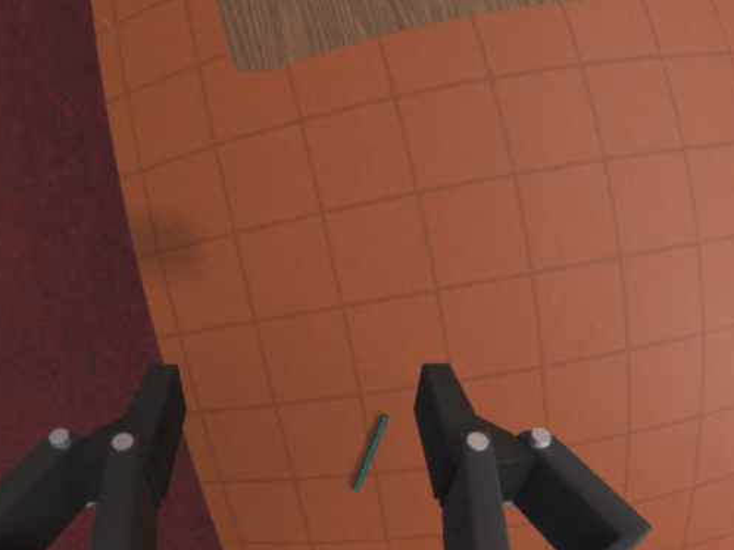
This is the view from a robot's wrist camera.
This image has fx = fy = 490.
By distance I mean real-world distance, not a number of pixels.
- How long would a straight line from pixel x=646, y=497 to pixel x=375, y=521 be? Use a full sentence.
- The estimated distance from pixel x=375, y=521 to pixel x=646, y=497 is 153mm.
- From this vantage point, how far off is pixel x=343, y=225? Use a full sentence.
- The scene depth at pixel x=343, y=225 is 224mm.
- How far is pixel x=375, y=521 from where the picture was taken? Use a full sentence.
- The camera is separated from pixel x=375, y=521 by 243mm.
- Next: pixel x=96, y=171 or pixel x=159, y=268, which is closer to the camera? Use a full sentence.
- For pixel x=96, y=171 versus pixel x=159, y=268, closer to the camera is pixel x=159, y=268.
- How far is pixel x=646, y=497 from where the picture was taken? Use a full sentence.
- In camera coordinates, pixel x=646, y=497 has a depth of 221mm.
- What depth does the camera see pixel x=381, y=134 at? Use a full sentence.
- Pixel x=381, y=134 lies at roughly 216mm from the camera.
